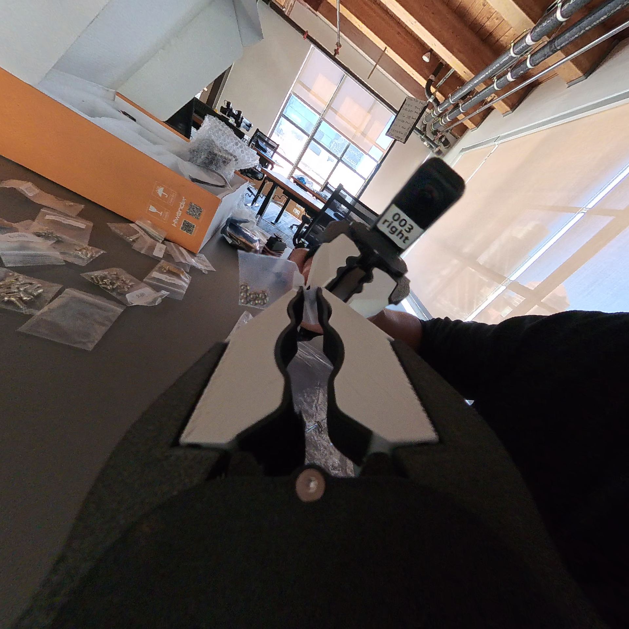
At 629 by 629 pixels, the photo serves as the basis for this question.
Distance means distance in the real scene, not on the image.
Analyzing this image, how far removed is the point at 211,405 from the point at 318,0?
687.1 centimetres

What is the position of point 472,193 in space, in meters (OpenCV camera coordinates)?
(2.130, -1.633, 3.549)

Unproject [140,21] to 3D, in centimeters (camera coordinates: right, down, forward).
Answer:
(-26.4, -44.5, 40.0)

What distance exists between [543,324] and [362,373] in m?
0.386

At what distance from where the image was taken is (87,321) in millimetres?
202

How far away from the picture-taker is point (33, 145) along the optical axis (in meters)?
0.293

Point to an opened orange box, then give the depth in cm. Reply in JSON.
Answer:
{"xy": [102, 170], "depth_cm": 31.1}

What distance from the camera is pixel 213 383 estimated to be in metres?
0.078

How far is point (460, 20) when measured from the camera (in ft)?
11.091

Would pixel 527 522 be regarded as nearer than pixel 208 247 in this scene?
Yes

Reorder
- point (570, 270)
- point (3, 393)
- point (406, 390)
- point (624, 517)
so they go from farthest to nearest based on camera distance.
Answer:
point (570, 270)
point (624, 517)
point (3, 393)
point (406, 390)

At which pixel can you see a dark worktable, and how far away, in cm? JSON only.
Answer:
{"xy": [61, 391], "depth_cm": 15.7}

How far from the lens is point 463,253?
117.12 inches

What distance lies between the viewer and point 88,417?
0.509ft

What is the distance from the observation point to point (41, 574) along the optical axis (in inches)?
4.16

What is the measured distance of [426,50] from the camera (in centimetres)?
419.0

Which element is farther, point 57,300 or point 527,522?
point 57,300

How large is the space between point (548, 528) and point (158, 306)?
405mm
